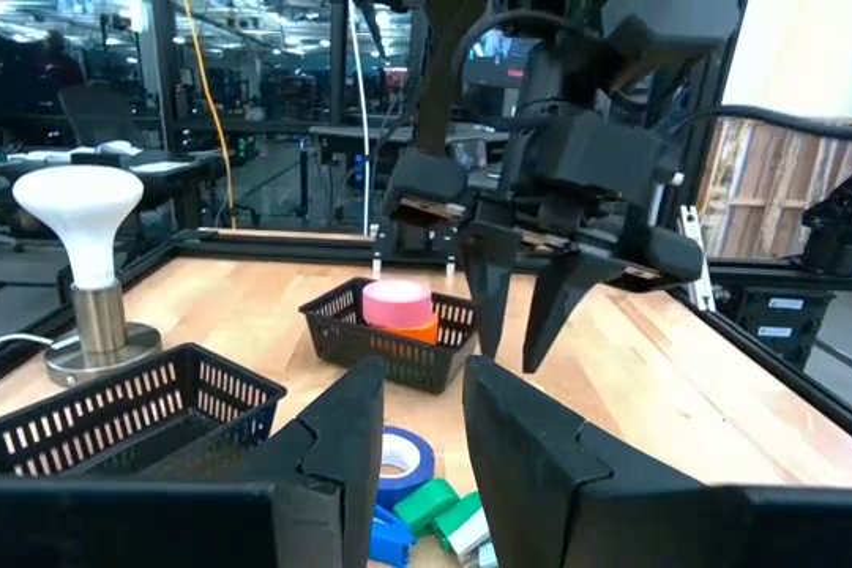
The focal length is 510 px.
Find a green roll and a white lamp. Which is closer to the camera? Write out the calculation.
Green roll: at (426, 504), depth ~ 29.9 cm
White lamp: at (79, 198), depth ~ 39.7 cm
Comparison: 29.9 < 39.7
Closer: green roll
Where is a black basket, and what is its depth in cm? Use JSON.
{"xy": [423, 365], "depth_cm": 43.2}
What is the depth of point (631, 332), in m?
0.585
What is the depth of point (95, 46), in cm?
326.1
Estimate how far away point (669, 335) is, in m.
0.579
